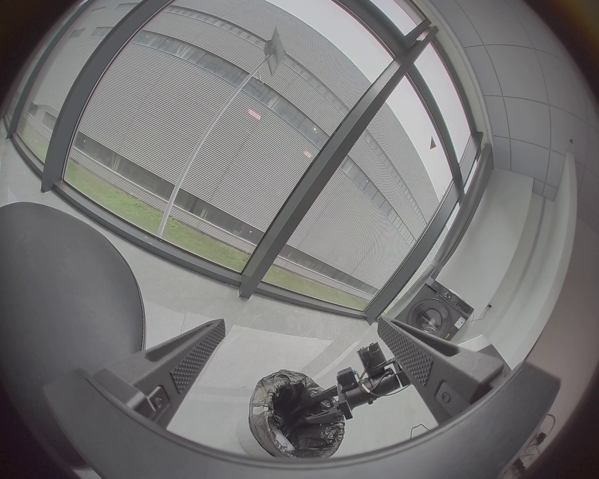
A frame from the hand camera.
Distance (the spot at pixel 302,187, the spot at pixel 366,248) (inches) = 31.5
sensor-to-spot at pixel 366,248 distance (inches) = 51.2
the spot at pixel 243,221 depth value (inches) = 34.5
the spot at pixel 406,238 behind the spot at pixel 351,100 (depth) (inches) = 28.7
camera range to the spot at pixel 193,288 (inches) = 28.0
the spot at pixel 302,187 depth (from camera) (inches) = 32.5
